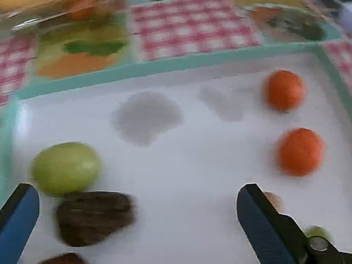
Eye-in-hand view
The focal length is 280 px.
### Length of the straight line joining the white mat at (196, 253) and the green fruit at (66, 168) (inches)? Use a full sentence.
A string stretched from the white mat at (196, 253) to the green fruit at (66, 168) would measure 4.1 inches.

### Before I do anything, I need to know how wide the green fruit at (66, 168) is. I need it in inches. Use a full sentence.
The green fruit at (66, 168) is approximately 1.3 inches in width.

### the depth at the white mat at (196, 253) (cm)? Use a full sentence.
The distance from the camera to the white mat at (196, 253) is 16.6 centimetres.

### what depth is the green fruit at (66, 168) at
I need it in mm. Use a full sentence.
The green fruit at (66, 168) is at a depth of 176 millimetres.

